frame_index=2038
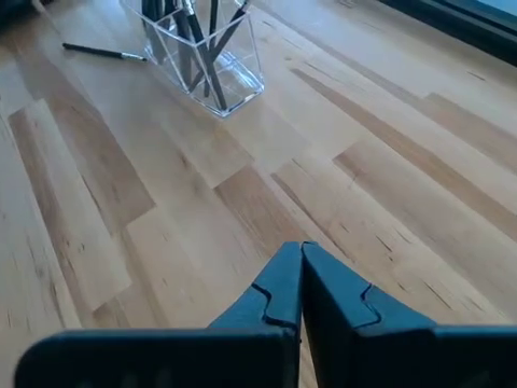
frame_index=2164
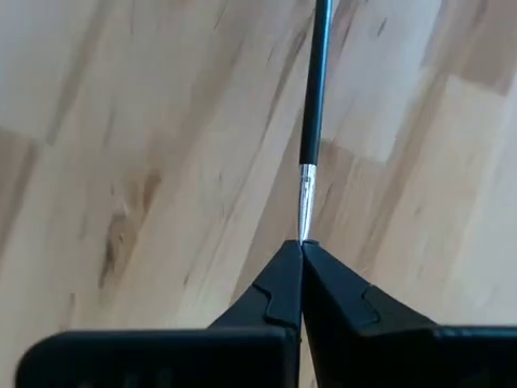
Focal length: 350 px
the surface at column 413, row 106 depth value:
0.15m.
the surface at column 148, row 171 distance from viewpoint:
0.14m.
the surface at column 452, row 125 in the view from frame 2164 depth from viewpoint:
0.15m.
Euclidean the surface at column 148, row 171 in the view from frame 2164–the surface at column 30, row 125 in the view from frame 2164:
0.05m.
